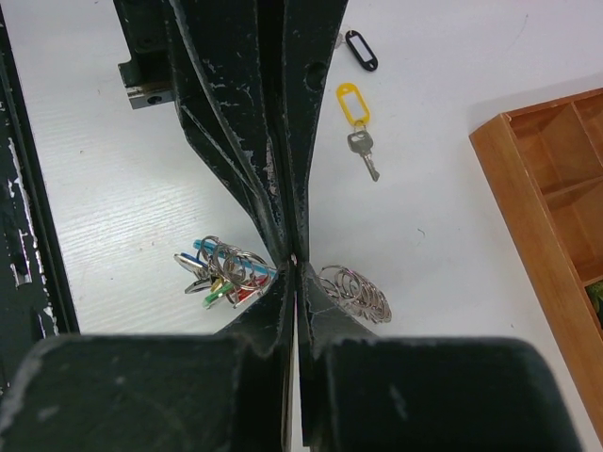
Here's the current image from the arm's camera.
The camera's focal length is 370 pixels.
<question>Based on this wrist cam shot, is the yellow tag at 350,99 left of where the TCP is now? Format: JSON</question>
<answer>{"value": false}</answer>
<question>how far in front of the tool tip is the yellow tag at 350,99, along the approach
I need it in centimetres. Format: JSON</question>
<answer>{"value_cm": 25.0}</answer>
